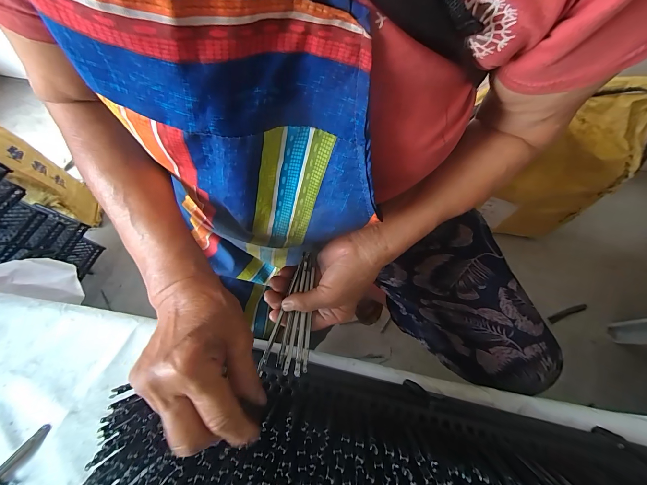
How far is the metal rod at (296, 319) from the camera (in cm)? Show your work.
Endpoints: (308, 253), (291, 374)
Real size ≈ 13.5 cm
Apparent size = sqrt((308 - 291)^2 + (374 - 253)^2) = 122 px
Focal length ≈ 290 px
Distance from the camera = focal length * real size / apparent size = 290 * 13.5 / 122 = 32.1 cm
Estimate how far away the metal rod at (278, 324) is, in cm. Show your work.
Endpoints: (307, 253), (260, 372)
Real size ≈ 14.0 cm
Apparent size = sqrt((307 - 260)^2 + (372 - 253)^2) = 128 px
Distance from the camera = focal length * real size / apparent size = 290 * 14.0 / 128 = 31.7 cm
